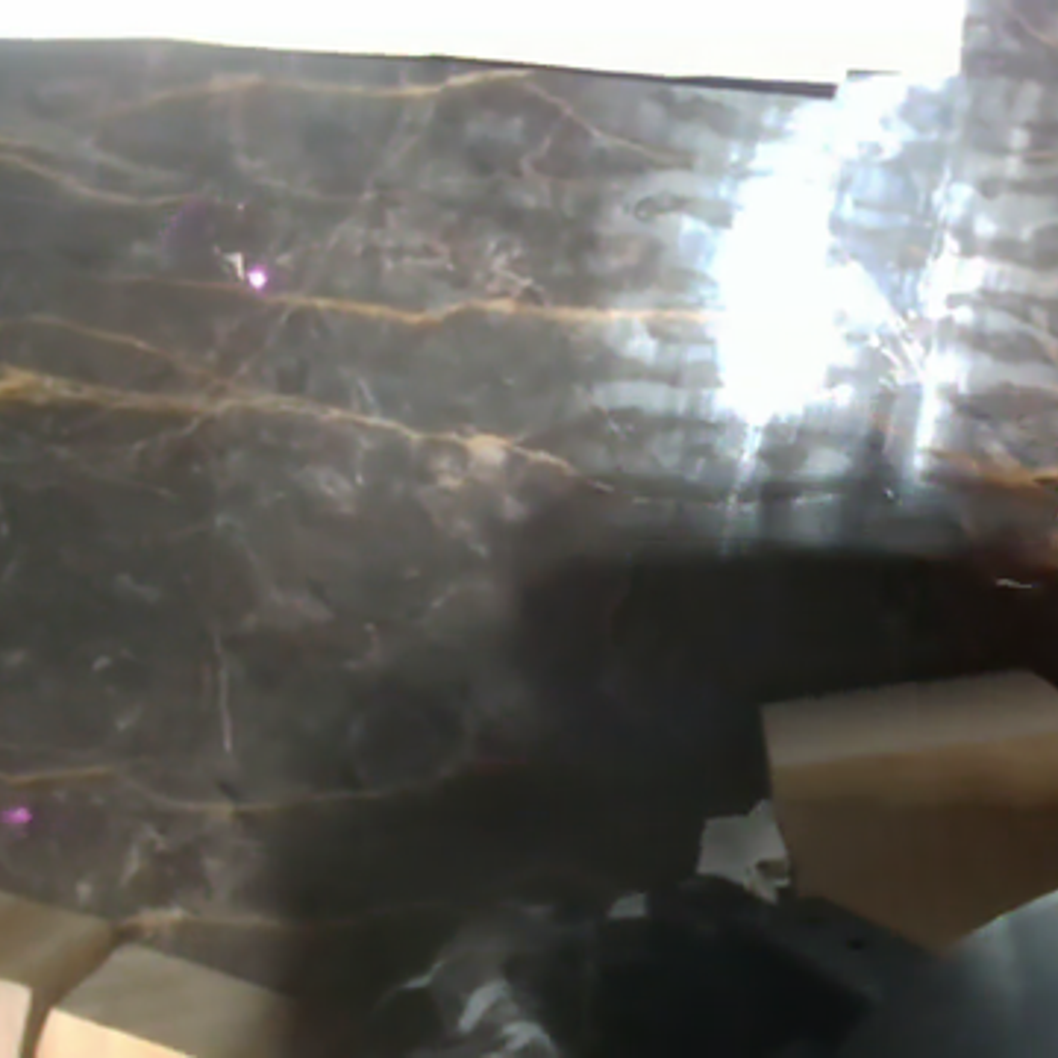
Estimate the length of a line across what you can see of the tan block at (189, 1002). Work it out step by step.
Actual size ~ 3.7 cm
Opposite edges: (63, 1002), (283, 1002)
Size in the image = 283 - 63 = 220 px
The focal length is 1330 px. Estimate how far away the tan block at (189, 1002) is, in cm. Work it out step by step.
Distance = focal length * actual size / size in the image = 1330 * 3.7 / 220 = 22.4 cm
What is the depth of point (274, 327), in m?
0.23
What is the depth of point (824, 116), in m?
0.23
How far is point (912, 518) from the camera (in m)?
0.23
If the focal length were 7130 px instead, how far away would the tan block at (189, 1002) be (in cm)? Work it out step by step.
Distance = focal length * actual size / size in the image = 7130 * 3.7 / 220 = 119.9 cm
